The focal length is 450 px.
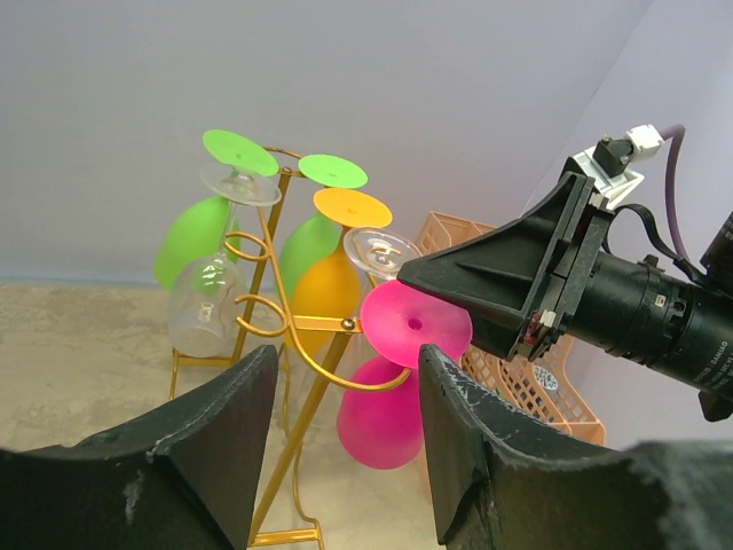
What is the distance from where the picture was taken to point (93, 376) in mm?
553

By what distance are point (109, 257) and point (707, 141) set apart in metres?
0.98

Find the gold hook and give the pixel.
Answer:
(364, 386)

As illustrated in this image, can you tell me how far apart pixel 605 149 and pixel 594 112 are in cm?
71.3

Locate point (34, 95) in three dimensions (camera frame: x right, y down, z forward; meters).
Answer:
(-0.407, -0.221, 0.531)

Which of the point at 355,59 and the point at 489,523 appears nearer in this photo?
the point at 489,523

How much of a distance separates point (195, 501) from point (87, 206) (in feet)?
2.25

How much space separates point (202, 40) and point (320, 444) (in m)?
0.55

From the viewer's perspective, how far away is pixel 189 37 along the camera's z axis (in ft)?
1.82

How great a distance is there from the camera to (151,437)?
0.07 meters

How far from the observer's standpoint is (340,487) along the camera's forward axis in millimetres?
565

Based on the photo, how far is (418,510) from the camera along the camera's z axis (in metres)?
0.58

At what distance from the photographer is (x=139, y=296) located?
693mm

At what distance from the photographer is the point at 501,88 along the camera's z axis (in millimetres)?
795

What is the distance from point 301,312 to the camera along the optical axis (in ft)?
1.46

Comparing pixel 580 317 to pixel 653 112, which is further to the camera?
pixel 653 112

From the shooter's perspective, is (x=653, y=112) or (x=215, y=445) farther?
(x=653, y=112)

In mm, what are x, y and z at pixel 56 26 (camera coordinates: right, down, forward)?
(-357, -285, 499)
